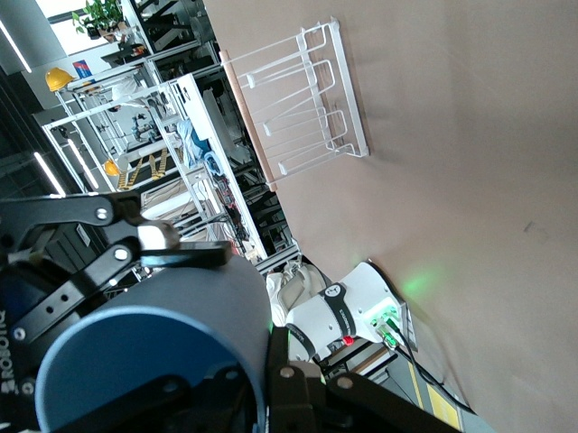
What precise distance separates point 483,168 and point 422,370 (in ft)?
2.051

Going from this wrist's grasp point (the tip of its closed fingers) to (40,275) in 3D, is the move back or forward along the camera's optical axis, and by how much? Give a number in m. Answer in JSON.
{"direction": "forward", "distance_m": 0.026}

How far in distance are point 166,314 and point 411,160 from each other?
0.501 m

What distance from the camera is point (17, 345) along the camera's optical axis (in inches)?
6.92

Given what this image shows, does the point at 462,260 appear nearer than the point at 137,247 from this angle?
No

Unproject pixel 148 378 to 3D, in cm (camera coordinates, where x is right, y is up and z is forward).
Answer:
(-6.7, -7.6, 16.3)

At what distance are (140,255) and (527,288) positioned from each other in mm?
466

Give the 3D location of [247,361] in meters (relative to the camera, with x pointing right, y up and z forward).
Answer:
(-0.014, -0.046, 0.113)

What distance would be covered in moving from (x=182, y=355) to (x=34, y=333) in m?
0.076

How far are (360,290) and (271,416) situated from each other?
75.9 cm

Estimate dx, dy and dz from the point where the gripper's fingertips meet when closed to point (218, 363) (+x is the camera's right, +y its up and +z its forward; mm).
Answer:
(-27, -16, 17)

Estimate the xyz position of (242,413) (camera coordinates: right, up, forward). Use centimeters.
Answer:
(-1.5, -6.0, 10.6)

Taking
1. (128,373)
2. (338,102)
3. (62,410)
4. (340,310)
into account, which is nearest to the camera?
(62,410)

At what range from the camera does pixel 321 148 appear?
811 millimetres

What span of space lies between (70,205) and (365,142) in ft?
1.753

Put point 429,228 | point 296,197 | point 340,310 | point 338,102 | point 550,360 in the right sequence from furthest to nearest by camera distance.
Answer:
point 296,197, point 340,310, point 338,102, point 429,228, point 550,360

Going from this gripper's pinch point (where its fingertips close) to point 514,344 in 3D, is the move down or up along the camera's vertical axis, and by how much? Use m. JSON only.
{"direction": "down", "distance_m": 0.127}

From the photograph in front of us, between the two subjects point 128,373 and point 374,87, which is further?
point 374,87

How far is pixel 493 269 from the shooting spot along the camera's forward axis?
0.481m

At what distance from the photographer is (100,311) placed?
115mm

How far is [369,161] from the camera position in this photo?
0.660 metres

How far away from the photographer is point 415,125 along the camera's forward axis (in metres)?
0.495

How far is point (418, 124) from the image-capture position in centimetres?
49.0

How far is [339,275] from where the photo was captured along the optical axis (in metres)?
1.183

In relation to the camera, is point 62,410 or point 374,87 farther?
point 374,87

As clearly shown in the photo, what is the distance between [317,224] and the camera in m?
1.148

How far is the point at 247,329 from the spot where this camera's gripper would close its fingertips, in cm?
4.3
